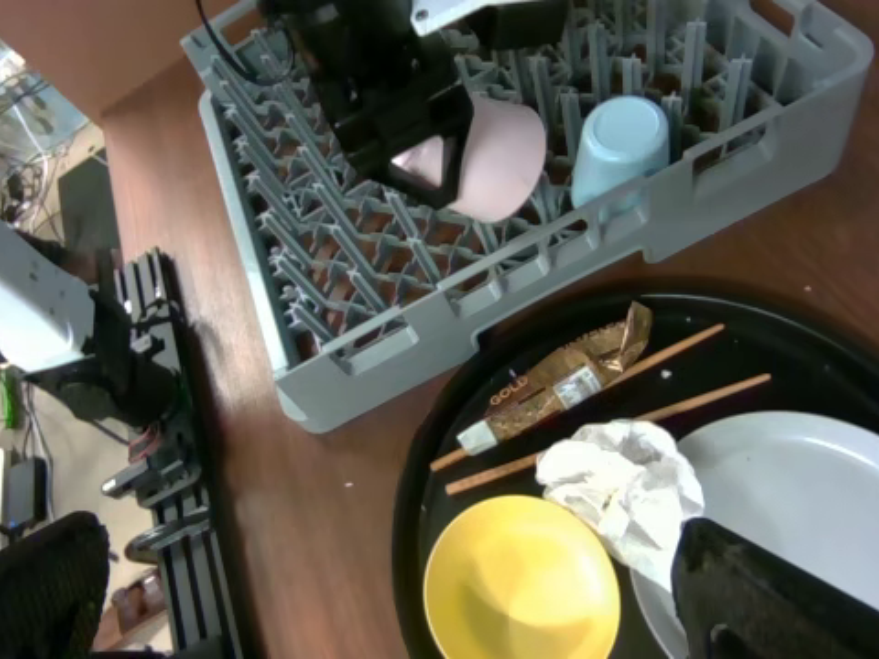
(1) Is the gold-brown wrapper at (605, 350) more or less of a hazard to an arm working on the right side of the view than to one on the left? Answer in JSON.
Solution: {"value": "more"}
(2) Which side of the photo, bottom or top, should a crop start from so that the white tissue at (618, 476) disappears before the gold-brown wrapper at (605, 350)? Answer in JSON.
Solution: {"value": "bottom"}
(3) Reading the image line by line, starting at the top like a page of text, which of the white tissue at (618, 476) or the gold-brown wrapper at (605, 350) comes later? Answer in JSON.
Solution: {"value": "the white tissue"}
